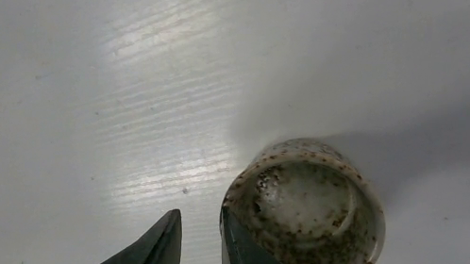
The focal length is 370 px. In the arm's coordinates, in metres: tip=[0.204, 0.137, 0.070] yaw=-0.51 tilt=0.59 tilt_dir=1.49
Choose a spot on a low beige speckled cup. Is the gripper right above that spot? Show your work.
Low beige speckled cup: pixel (303, 201)
Where the gripper would land: (234, 172)
Error right in the image: about 0.038 m
Error up in the image: about -0.009 m
Image right, in the arm's axes = (cos(yaw), sin(yaw)) = (cos(-0.51), sin(-0.51)) = (0.873, -0.488)
Image up, in the arm's axes = (-sin(yaw), cos(yaw)) = (0.488, 0.873)
Move = error right * image right + error up * image up = 0.038 * (0.873, -0.488) + (-0.009) * (0.488, 0.873) = (0.029, -0.026) m
Goal = tip + move = (0.204, 0.137) + (0.029, -0.026) = (0.233, 0.111) m
Length of the move = sqrt(0.029^2 + (-0.026)^2) = 0.039 m
Lined up (within 0.02 m)? 0.039 >= 0.02, so no
